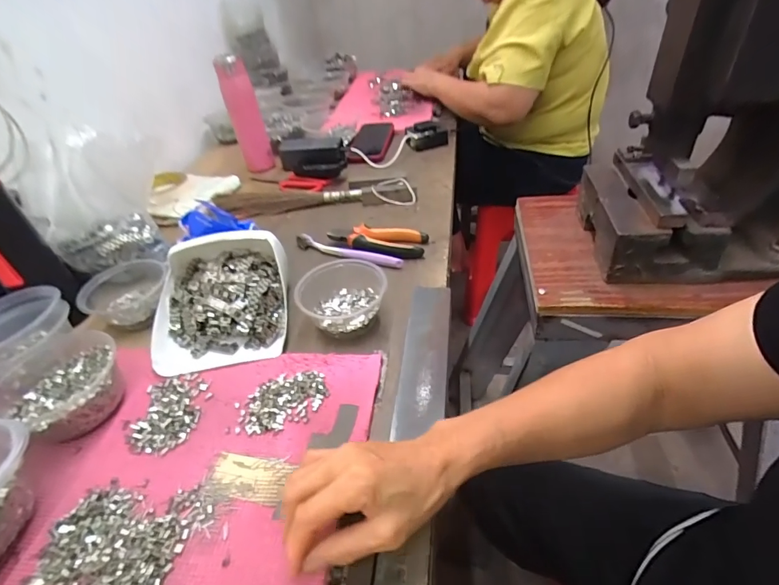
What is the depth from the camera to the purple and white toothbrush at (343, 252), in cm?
62.7
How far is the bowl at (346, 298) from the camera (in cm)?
52.1
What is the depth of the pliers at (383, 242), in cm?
63.2
